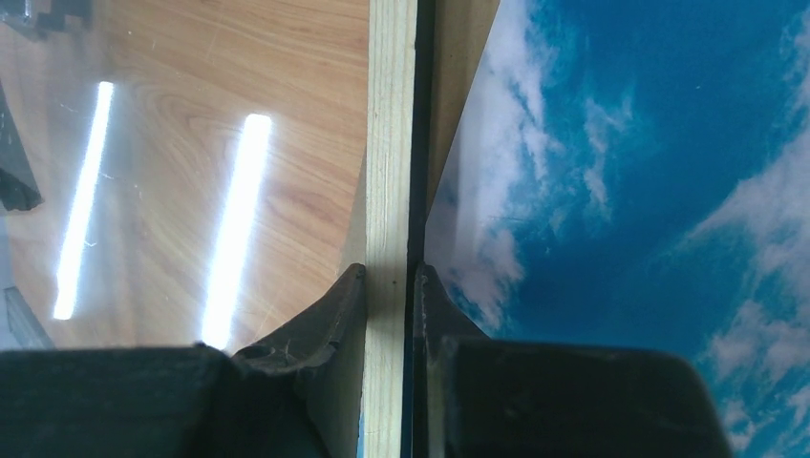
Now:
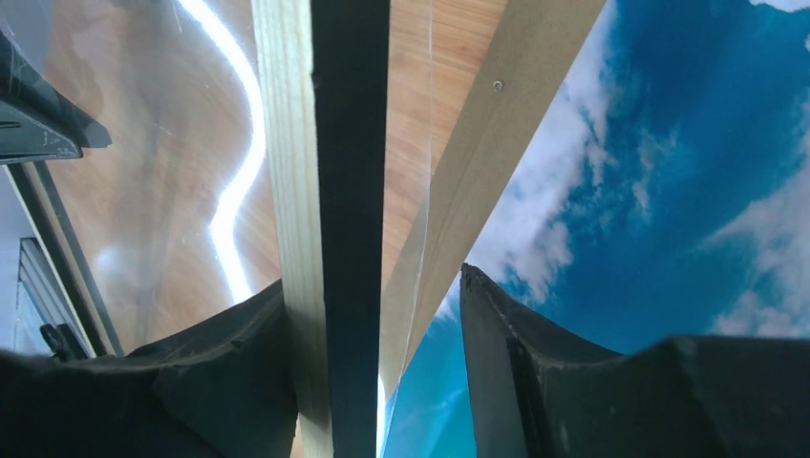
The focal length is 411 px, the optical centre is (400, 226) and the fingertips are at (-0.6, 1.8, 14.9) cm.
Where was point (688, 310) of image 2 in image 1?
[674, 330]
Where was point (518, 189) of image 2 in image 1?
[450, 192]
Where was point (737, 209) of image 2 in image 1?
[722, 192]
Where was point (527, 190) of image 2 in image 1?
[461, 192]
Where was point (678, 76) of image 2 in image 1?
[624, 23]
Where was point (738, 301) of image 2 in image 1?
[737, 315]
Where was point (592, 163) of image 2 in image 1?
[532, 151]
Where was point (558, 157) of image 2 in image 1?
[490, 148]
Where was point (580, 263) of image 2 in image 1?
[534, 277]
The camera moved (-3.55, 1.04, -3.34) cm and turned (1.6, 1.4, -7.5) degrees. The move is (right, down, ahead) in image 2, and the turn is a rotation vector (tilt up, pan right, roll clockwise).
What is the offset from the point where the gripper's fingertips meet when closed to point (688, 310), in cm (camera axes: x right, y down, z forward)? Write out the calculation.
Same point in image 1: (674, 330)
Lens distortion: small
Corrected for the turn = (674, 330) rotated by (-1.6, -1.4, 7.5) degrees = (646, 375)
Shift in y = 375 - 310 = 65 px
Pixels from centre = 375 - 226 = 149 px
Depth = (focal length * move down - pixels from centre * move ahead) / shift = (411 * 1.04 - 149 * (-3.34)) / 65 = (427.44 - (-497.66)) / 65 = 925.1 / 65 = 14.2 cm
Right of the camera = (x - centre x) * depth / focal length = (688 - 400) * 14.2 / 411 = 10.0 cm
Down from the camera = (y - centre y) * depth / focal length = (310 - 226) * 14.2 / 411 = 2.9 cm
From the fingertips = (right, down, depth) - fingertips = (10.0, 2.9, 14.2) - (-0.6, 1.8, 14.9) = (10.6, 1.1, -0.7) cm
If I closed now, would that point be between the fingertips? no
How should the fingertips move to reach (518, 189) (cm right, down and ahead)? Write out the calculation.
Same point in image 1: (450, 192)
Lens distortion: small
Corrected for the turn = (450, 192) rotated by (-1.6, -1.4, 7.5) degrees = (443, 210)
Shift in x = 443 - 518 = -75 px
Pixels from centre = 443 - 400 = 43 px
Depth = (focal length * move right - pixels from centre * move ahead) / shift = (411 * (-3.55) - 43 * (-3.34)) / (-75) = (-1459.05 - (-143.62)) / (-75) = -1315.43 / (-75) = 17.5 cm
Right of the camera = (x - centre x) * depth / focal length = (518 - 400) * 17.5 / 411 = 5.0 cm
Down from the camera = (y - centre y) * depth / focal length = (189 - 226) * 17.5 / 411 = -1.6 cm
From the fingertips = (right, down, depth) - fingertips = (5.0, -1.6, 17.5) - (-0.6, 1.8, 14.9) = (5.6, -3.4, 2.6) cm
If I closed now, would that point be between the fingertips? no
